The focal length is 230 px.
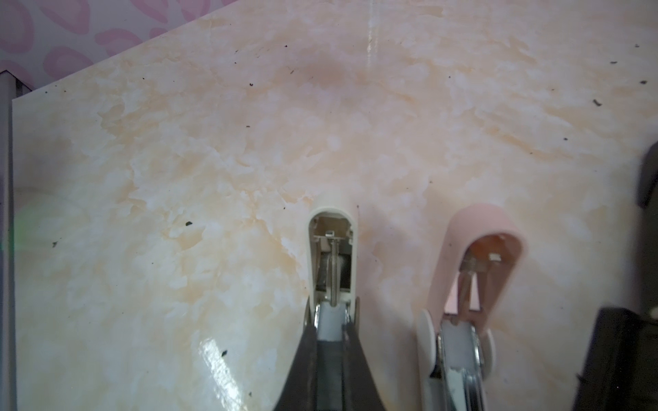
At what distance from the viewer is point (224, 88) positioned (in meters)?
0.259

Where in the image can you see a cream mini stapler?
[333,248]

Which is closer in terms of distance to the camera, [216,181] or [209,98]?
[216,181]

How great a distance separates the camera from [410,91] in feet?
0.736

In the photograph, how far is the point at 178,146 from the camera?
0.219 meters

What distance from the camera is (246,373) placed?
0.412 ft

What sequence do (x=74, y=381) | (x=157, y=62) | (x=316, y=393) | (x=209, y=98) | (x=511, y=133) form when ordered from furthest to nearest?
(x=157, y=62) > (x=209, y=98) > (x=511, y=133) > (x=74, y=381) > (x=316, y=393)

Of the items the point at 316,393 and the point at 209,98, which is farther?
the point at 209,98

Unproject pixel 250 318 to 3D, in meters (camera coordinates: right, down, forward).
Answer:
(-0.046, 0.064, 0.139)

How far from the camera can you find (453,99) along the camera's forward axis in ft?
0.703

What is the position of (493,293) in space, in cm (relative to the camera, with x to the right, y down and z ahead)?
(6.9, 3.4, 9.5)

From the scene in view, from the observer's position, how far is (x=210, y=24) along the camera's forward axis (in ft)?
1.123

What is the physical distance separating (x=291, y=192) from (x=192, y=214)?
7.9cm

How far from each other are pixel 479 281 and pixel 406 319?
4.8 centimetres

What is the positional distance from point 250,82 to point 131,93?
14.5 cm

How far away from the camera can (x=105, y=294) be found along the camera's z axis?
0.155m

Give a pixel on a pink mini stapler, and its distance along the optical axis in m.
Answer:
(476, 219), 0.084 m

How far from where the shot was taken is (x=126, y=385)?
0.129 m
